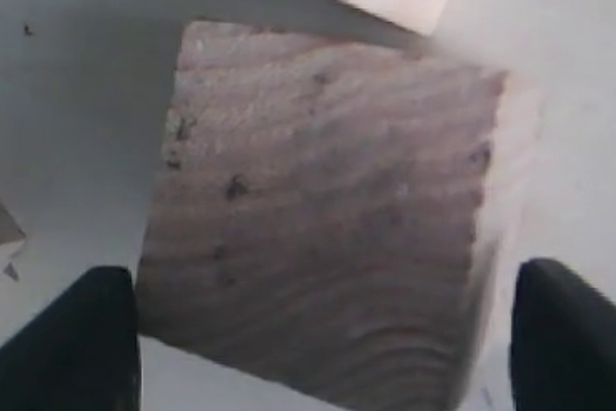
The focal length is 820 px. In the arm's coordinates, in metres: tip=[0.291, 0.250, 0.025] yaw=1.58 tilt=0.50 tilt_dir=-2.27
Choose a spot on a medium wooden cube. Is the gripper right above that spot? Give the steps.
Medium wooden cube: pixel (327, 230)
Spot straight below the gripper: (325, 325)
Gap right in the picture ≈ 0.002 m
Gap up in the picture ≈ 0.015 m
Picture right, in the arm's axes = (cos(yaw), sin(yaw)) = (cos(1.58), sin(1.58)) = (-0.009, 1.000)
Picture up, in the arm's axes = (-sin(yaw), cos(yaw)) = (-1.000, -0.009)
Move = gap right · picture right + gap up · picture up = 0.002 · (-0.009, 1.000) + 0.015 · (-1.000, -0.009) = (-0.015, 0.002) m
Goal = tip + move = (0.291, 0.250) + (-0.015, 0.002) = (0.276, 0.252) m
Length of the move = √((-0.015)² + 0.002²) = 0.015 m
Lined up (within 0.02 m)? 0.015 < 0.02, so yes
